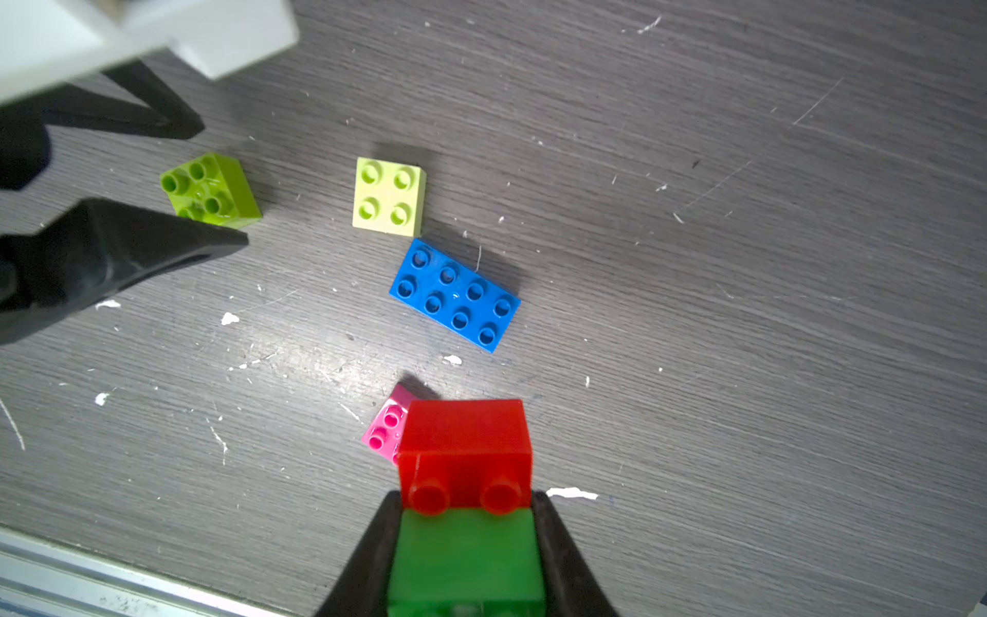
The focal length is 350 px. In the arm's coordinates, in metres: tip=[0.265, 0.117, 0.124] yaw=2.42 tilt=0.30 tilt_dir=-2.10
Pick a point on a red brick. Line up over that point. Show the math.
Red brick: at (464, 444)
Going straight down, the gripper lands at: (491, 367)
Offset right in the image ≈ -0.003 m
Offset up in the image ≈ 0.026 m (measured in the arm's xy plane; from this camera angle, the point appears below the landing spot)
Image right, in the arm's axes = (cos(yaw), sin(yaw)) = (cos(2.42), sin(2.42)) = (-0.751, 0.661)
Image up, in the arm's axes = (-sin(yaw), cos(yaw)) = (-0.661, -0.751)
Move = offset right × image right + offset up × image up = -0.003 × (-0.751, 0.661) + 0.026 × (-0.661, -0.751) = (-0.015, -0.022) m
Goal = tip + move = (0.265, 0.117) + (-0.015, -0.022) = (0.250, 0.095) m
Length of the move = √((-0.015)² + (-0.022)²) = 0.027 m
Lined up to begin with (within 0.02 m)? 0.027 ≥ 0.02, so no
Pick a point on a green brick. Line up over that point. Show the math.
Green brick: at (464, 555)
Going straight down, the gripper lands at: (491, 367)
Offset right in the image ≈ -0.002 m
Offset up in the image ≈ 0.008 m (measured in the arm's xy plane; from this camera angle, the point appears below the landing spot)
Image right, in the arm's axes = (cos(yaw), sin(yaw)) = (cos(2.42), sin(2.42)) = (-0.751, 0.661)
Image up, in the arm's axes = (-sin(yaw), cos(yaw)) = (-0.661, -0.751)
Move = offset right × image right + offset up × image up = -0.002 × (-0.751, 0.661) + 0.008 × (-0.661, -0.751) = (-0.004, -0.007) m
Goal = tip + move = (0.265, 0.117) + (-0.004, -0.007) = (0.261, 0.110) m
Length of the move = √((-0.004)² + (-0.007)²) = 0.008 m
Lined up to begin with (within 0.02 m)? 0.008 < 0.02, so yes
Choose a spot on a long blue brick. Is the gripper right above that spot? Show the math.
Long blue brick: at (454, 296)
Going straight down, the gripper lands at: (491, 367)
Offset right in the image ≈ -0.019 m
Offset up in the image ≈ 0.043 m
Image right, in the arm's axes = (cos(yaw), sin(yaw)) = (cos(2.42), sin(2.42)) = (-0.751, 0.661)
Image up, in the arm's axes = (-sin(yaw), cos(yaw)) = (-0.661, -0.751)
Move = offset right × image right + offset up × image up = -0.019 × (-0.751, 0.661) + 0.043 × (-0.661, -0.751) = (-0.014, -0.045) m
Goal = tip + move = (0.265, 0.117) + (-0.014, -0.045) = (0.251, 0.072) m
Length of the move = √((-0.014)² + (-0.045)²) = 0.047 m
Lined up (within 0.02 m)? 0.047 ≥ 0.02, so no
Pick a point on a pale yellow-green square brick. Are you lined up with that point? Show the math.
Pale yellow-green square brick: at (389, 197)
Going straight down, the gripper lands at: (491, 367)
Offset right in the image ≈ -0.051 m
Offset up in the image ≈ 0.090 m
Image right, in the arm's axes = (cos(yaw), sin(yaw)) = (cos(2.42), sin(2.42)) = (-0.751, 0.661)
Image up, in the arm's axes = (-sin(yaw), cos(yaw)) = (-0.661, -0.751)
Move = offset right × image right + offset up × image up = -0.051 × (-0.751, 0.661) + 0.090 × (-0.661, -0.751) = (-0.021, -0.101) m
Goal = tip + move = (0.265, 0.117) + (-0.021, -0.101) = (0.244, 0.016) m
Length of the move = √((-0.021)² + (-0.101)²) = 0.103 m
Lined up (within 0.02 m)? 0.103 ≥ 0.02, so no
